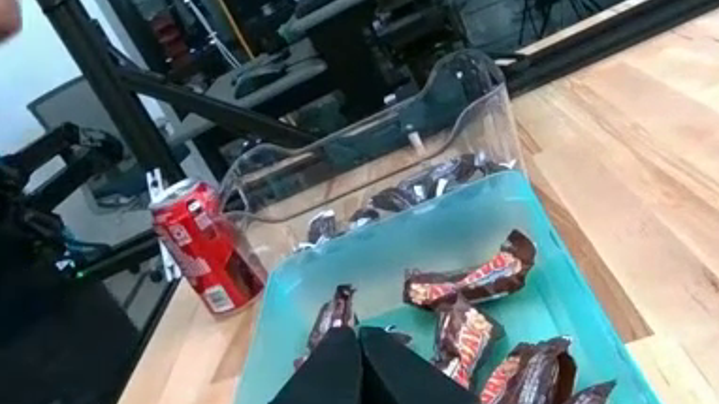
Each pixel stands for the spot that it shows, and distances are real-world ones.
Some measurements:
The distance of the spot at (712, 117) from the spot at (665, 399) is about 293 mm.
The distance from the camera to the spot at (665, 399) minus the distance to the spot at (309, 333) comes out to -165 mm.
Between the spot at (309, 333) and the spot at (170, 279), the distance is 323 mm.
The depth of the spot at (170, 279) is 716 mm.
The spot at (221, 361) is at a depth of 493 mm.
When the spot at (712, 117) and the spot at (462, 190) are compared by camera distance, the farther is the spot at (712, 117).
